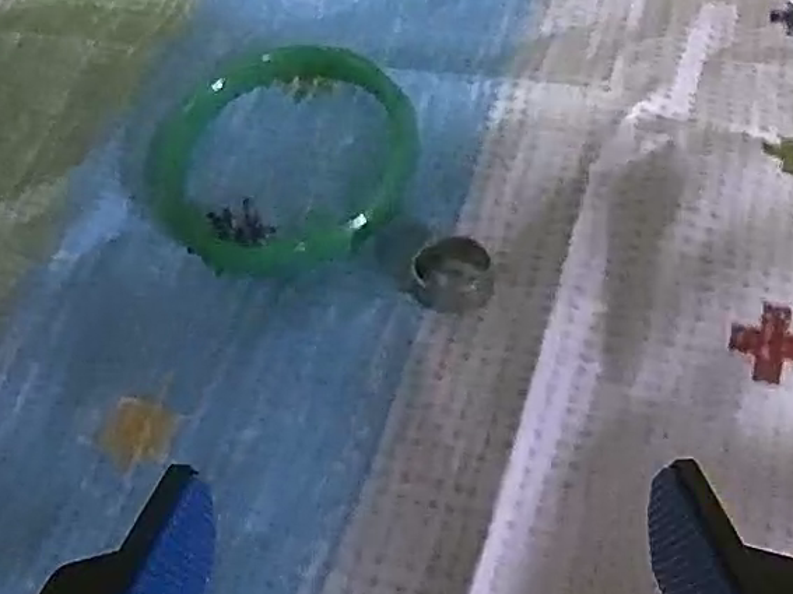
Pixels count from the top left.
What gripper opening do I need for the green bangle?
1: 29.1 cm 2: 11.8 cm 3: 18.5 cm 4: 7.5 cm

4

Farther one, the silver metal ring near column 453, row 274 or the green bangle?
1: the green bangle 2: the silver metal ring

1

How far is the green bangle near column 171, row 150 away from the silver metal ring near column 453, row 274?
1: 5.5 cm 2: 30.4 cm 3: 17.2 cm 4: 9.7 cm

4

